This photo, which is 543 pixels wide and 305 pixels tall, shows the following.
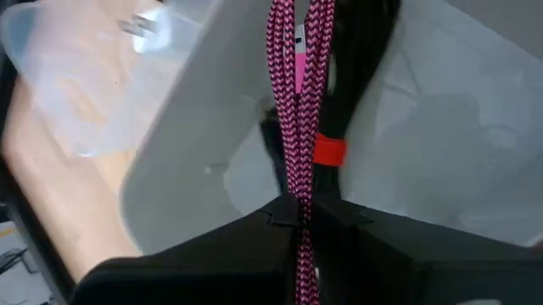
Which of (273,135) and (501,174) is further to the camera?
(273,135)

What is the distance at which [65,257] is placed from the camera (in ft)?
1.176

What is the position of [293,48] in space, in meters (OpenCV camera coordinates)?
(0.007, -0.039, 0.101)

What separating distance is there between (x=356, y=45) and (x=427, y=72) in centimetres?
4.0

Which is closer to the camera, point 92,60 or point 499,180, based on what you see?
point 499,180

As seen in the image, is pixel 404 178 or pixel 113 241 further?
pixel 113 241

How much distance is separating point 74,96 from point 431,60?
1.171 ft

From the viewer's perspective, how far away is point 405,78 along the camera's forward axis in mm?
149

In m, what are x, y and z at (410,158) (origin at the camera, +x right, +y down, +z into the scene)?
(0.075, 0.001, 0.150)

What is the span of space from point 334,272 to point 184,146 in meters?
0.109

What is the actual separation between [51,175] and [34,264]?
0.397 ft

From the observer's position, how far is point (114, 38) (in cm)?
27.0

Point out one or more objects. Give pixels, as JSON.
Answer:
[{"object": "red cable", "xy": [297, 127]}, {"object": "red band", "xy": [331, 151]}]

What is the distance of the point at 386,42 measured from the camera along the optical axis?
15.0 centimetres

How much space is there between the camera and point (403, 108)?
0.492ft

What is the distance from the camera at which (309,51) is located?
0.329 ft

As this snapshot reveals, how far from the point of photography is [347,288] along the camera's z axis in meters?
0.068

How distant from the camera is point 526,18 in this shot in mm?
124
